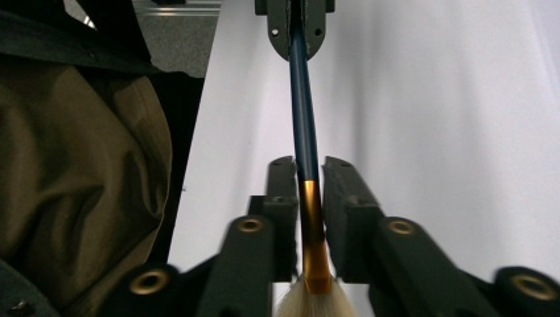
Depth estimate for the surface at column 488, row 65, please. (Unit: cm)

22.7 cm.

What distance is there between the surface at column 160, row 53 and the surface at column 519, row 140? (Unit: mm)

About 1095 mm.

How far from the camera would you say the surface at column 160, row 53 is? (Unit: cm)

Maybe 103.7 cm.

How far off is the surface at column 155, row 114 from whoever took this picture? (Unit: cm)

It's 32.8 cm away.

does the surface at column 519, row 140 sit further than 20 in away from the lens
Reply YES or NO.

NO

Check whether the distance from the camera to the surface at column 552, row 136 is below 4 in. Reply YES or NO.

NO

